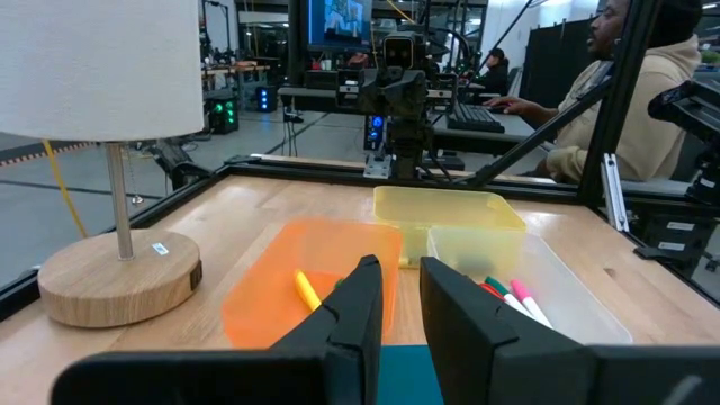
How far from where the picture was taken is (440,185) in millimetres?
729

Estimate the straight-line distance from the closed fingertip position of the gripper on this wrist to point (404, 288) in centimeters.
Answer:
32.6

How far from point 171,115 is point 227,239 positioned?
237mm

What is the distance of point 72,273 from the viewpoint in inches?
13.44

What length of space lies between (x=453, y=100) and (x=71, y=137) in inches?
17.99

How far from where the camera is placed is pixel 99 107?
261 millimetres

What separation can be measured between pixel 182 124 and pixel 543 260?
0.394 meters

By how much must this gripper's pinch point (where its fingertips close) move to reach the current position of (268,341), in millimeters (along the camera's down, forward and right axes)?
(82, 161, -81)

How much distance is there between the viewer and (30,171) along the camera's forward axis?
293.1 centimetres

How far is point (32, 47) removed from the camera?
242 mm

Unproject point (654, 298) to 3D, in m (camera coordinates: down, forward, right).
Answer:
(0.111, 0.431, 0.349)

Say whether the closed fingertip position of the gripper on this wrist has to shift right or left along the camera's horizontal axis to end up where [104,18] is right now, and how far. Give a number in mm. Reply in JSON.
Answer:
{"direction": "left", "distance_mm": 189}

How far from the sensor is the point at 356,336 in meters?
0.061

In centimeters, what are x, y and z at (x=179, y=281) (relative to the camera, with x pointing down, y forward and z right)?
(7.5, 36.1, -18.3)

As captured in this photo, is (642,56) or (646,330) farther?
(642,56)

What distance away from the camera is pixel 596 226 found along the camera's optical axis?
630mm

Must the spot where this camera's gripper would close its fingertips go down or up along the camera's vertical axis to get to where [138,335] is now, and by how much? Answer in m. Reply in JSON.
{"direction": "down", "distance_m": 0.098}

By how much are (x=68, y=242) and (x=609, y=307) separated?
2475mm

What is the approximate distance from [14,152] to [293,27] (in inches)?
135.98

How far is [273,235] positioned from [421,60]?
0.340 metres

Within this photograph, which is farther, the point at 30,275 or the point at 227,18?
the point at 227,18

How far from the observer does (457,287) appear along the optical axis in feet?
0.269

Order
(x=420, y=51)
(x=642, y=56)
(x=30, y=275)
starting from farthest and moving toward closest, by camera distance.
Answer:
1. (x=642, y=56)
2. (x=420, y=51)
3. (x=30, y=275)

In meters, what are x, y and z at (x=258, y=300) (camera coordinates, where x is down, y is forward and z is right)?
(0.089, 0.342, -0.098)

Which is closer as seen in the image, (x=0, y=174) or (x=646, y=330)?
(x=646, y=330)

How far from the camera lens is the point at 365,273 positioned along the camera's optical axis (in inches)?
3.62

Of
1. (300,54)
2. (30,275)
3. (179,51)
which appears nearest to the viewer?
(179,51)
